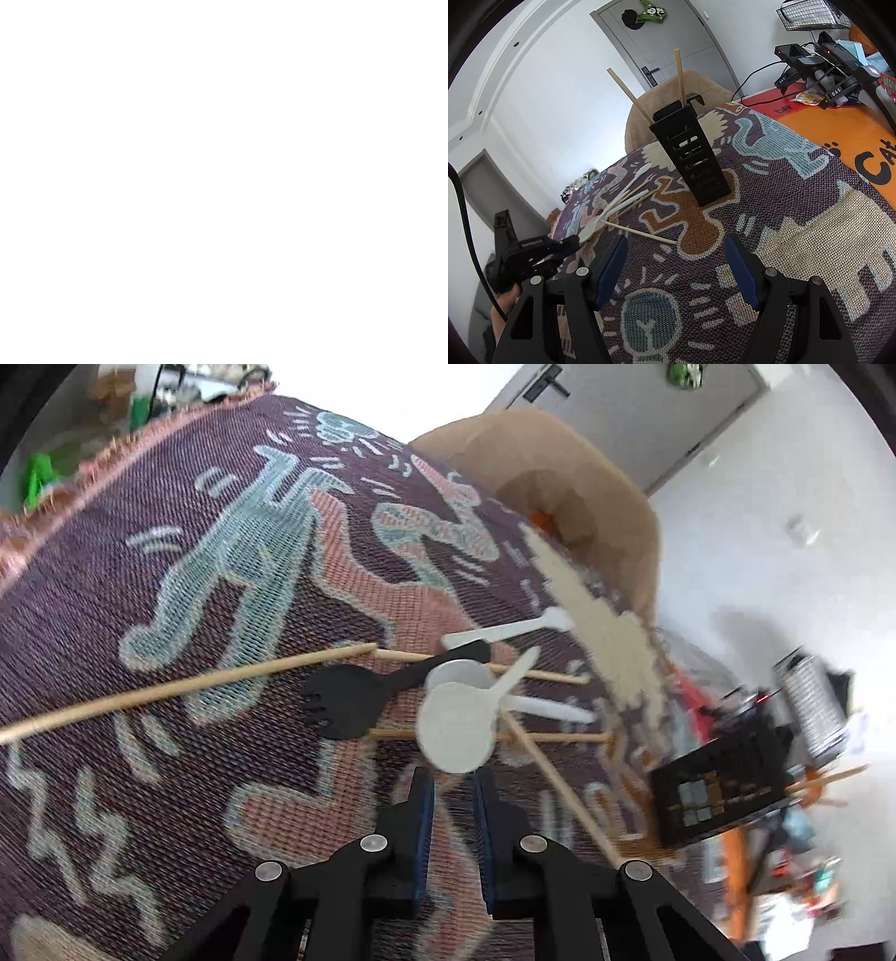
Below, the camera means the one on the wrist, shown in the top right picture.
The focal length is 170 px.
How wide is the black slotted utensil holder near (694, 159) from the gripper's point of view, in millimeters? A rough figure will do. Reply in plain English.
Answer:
Somewhere near 44 mm.
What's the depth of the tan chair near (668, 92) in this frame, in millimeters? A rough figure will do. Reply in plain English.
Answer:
Depth: 658 mm.
